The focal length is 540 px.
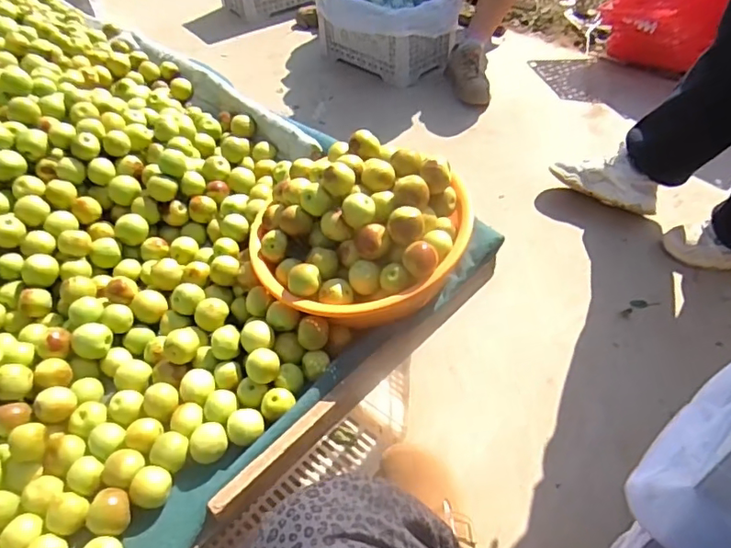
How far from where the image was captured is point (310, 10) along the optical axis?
2.238 m

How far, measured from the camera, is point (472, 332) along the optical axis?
116.1 centimetres

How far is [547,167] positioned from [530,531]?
3.237 ft

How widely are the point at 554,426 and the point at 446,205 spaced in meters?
0.534

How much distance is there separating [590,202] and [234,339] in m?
1.110

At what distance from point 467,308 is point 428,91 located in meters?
0.989

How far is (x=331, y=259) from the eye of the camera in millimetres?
619

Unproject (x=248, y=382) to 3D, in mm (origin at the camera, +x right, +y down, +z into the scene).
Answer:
(-128, 119, 590)

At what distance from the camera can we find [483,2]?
5.835 feet

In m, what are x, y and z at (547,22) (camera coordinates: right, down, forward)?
(0.755, -1.041, 2.229)

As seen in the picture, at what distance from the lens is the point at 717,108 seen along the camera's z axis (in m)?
1.064

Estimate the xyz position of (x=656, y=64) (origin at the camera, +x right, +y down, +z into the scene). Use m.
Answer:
(0.976, -0.702, 1.807)

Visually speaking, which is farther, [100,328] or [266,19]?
[266,19]

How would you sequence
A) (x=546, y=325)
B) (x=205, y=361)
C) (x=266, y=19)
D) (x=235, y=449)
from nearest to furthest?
1. (x=235, y=449)
2. (x=205, y=361)
3. (x=546, y=325)
4. (x=266, y=19)

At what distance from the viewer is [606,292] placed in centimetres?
119.1

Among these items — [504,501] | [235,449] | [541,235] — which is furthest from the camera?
[541,235]

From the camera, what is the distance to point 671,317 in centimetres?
113.4

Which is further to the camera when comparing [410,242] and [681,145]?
[681,145]

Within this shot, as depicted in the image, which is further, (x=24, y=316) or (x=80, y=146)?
(x=80, y=146)

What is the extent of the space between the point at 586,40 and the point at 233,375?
6.800ft

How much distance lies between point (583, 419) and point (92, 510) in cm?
79.5

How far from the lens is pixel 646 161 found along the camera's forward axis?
1.251 m

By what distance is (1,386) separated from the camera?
55.4 cm
